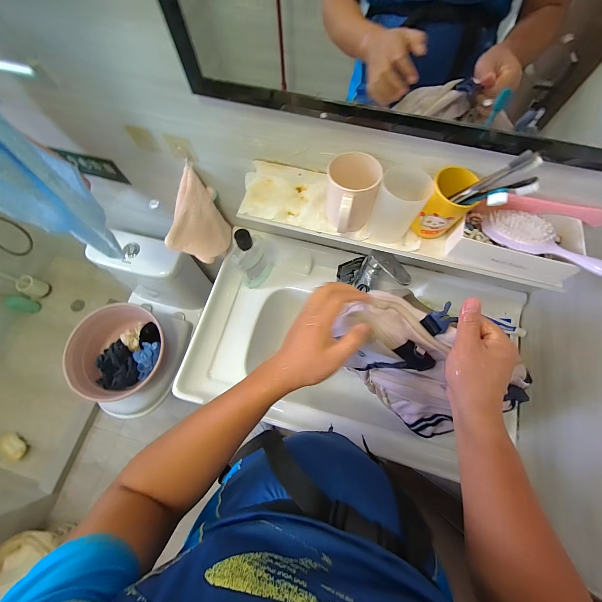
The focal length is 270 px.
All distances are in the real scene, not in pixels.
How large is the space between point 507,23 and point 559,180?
0.583 metres

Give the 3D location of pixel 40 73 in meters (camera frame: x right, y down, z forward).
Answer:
(-0.319, -0.278, 0.331)

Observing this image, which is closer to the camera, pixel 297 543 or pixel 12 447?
pixel 297 543

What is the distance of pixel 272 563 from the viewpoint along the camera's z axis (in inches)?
9.17

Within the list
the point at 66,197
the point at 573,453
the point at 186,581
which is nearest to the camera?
the point at 186,581

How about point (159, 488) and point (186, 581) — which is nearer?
point (186, 581)

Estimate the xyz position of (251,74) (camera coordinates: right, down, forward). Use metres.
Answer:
(-0.322, -1.465, 1.743)

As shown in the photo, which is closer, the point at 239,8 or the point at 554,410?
the point at 554,410

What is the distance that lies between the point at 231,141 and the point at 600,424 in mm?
815

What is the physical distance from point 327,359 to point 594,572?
0.544m

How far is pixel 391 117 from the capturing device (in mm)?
378

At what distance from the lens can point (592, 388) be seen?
1.586 feet

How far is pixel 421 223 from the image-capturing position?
0.462 metres

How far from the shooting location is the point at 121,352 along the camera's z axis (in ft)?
3.493

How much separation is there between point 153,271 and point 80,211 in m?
0.842

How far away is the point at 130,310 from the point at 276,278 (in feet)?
2.268

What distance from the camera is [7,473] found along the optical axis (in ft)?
4.051

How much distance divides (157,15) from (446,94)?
51.5cm

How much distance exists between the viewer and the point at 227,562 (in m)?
0.223

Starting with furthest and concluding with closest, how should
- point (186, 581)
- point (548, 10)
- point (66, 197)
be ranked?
point (548, 10)
point (66, 197)
point (186, 581)

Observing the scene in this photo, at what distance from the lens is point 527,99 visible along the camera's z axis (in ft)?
2.826

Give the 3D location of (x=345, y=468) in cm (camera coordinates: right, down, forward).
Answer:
(6.3, 23.7, 38.2)

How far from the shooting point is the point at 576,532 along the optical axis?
44.9 centimetres
